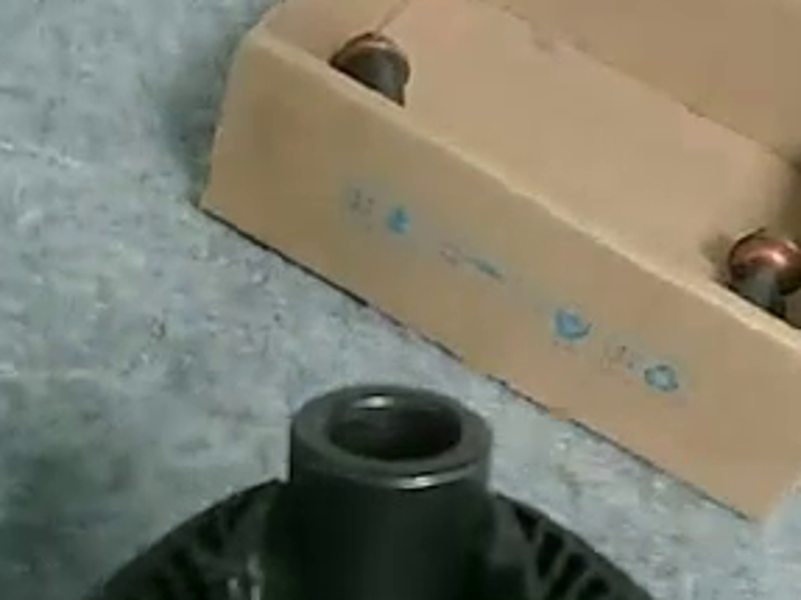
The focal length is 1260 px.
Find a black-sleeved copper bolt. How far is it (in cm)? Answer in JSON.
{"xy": [766, 263], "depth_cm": 33.3}
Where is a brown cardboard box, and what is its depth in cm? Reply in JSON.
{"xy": [629, 101], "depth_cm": 39.2}
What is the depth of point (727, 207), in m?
0.370
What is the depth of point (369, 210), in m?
0.275
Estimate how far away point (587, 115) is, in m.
0.379
